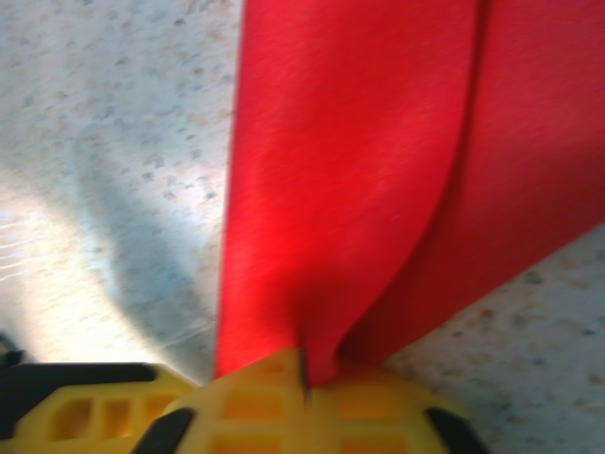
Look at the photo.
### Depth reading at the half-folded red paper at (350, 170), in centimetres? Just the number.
7.0

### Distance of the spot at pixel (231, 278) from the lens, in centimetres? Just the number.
10.2

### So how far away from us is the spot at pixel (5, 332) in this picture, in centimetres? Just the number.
44.9

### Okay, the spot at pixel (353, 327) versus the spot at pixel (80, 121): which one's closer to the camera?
spot at pixel (353, 327)

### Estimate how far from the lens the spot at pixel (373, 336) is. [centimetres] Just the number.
7.8

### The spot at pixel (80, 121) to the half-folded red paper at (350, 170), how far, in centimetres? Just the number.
12.0

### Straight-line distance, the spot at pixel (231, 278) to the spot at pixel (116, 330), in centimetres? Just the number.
11.7

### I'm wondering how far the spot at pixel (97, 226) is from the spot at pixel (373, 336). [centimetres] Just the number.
13.4

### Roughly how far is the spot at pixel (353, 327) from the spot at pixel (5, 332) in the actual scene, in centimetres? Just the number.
53.7

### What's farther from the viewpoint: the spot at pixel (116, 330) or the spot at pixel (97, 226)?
spot at pixel (116, 330)

